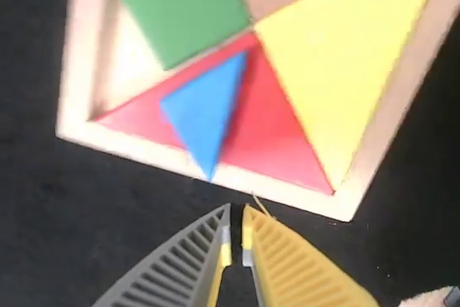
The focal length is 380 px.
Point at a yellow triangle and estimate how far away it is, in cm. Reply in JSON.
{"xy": [347, 64], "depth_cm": 12.9}
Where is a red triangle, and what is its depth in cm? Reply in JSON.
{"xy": [265, 142], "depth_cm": 14.1}
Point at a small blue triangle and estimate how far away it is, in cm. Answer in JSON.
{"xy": [203, 114], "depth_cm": 13.0}
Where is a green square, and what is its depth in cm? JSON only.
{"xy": [178, 7], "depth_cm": 12.5}
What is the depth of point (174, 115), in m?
0.13
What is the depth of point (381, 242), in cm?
16.6
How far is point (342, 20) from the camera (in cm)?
12.4
